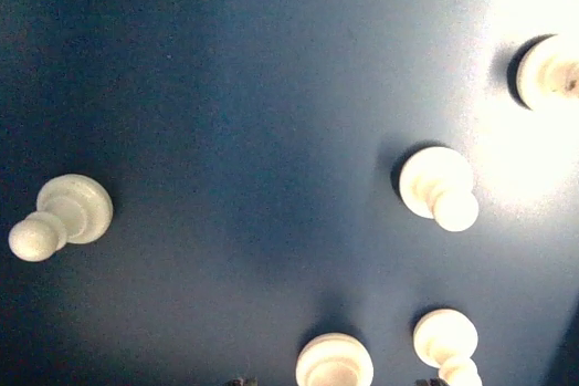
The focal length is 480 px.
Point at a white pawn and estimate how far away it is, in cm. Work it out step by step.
Position in the image: (71, 219)
Edge pixels: (8, 234), (109, 196)
Apparent size = sqrt((109 - 8)**2 + (234 - 196)**2) = 108 px
Physical size ~ 2.2 cm
Depth = focal length * physical size / apparent size = 480 * 2.2 / 108 = 9.8 cm
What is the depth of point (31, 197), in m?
0.110
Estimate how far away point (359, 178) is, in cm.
10.9
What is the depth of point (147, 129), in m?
0.104
